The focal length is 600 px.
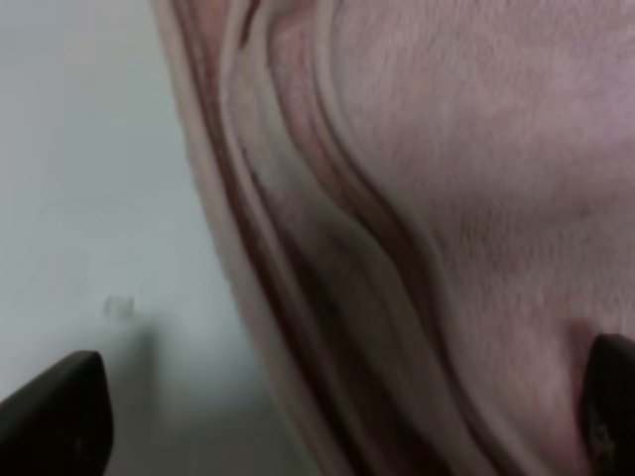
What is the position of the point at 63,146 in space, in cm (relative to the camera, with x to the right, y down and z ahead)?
(-5.8, -2.0, 14.0)

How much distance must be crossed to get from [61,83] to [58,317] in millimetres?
54

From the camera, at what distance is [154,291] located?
147 mm

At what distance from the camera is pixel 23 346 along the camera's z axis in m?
0.13

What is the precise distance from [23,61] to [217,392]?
0.294 feet

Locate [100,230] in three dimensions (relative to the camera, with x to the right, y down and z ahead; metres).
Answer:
(-0.051, -0.001, 0.142)

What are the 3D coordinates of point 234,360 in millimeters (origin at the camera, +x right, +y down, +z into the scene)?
(-21, 32, 154)

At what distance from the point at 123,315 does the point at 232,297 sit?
2.7 centimetres

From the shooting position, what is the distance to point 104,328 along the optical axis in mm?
141

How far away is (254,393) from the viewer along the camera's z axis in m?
0.15

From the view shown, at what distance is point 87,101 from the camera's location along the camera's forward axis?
0.469 feet

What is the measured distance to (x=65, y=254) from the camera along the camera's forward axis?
139mm

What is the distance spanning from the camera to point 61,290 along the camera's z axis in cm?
13.8

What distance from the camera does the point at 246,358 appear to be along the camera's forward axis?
0.510 ft

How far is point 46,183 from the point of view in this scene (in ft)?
0.45

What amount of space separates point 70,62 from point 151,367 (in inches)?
2.91
